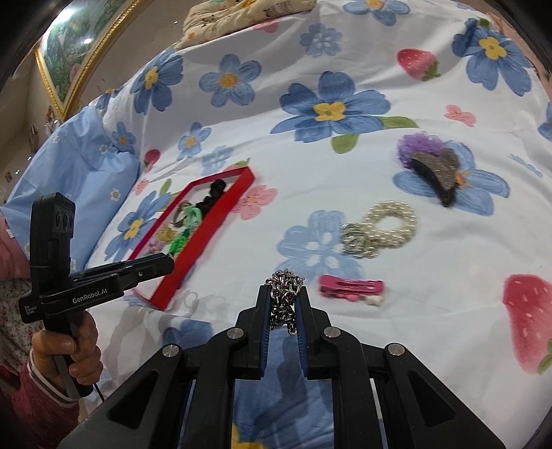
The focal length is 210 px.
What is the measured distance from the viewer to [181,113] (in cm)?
54.0

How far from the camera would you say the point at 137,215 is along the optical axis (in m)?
0.544

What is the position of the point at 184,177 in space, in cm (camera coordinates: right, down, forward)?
(-27.4, -17.0, 54.8)

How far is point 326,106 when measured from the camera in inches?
16.96

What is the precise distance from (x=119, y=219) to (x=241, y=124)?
1.715ft

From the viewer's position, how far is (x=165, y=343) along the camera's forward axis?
0.609 feet

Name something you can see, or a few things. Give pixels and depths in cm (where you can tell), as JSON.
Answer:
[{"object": "pearl bracelet", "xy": [383, 226]}, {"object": "light-blue pillow", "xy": [79, 162]}, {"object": "purple scrunchie", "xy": [419, 146], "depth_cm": 23.2}, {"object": "silver chain", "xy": [284, 282]}, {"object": "pink hair clip", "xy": [350, 287], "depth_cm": 17.4}]

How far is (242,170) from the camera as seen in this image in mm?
390

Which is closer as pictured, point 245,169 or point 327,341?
point 327,341

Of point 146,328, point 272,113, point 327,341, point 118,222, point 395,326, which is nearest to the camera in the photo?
point 327,341

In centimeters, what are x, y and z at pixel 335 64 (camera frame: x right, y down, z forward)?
(13.8, -43.2, 39.0)

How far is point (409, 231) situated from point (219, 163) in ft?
1.547

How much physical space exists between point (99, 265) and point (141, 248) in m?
0.254

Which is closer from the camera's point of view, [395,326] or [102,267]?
[395,326]

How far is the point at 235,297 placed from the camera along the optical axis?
0.727 ft

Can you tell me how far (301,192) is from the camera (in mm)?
298

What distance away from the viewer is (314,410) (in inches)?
4.23

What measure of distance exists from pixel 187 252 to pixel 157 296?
77mm
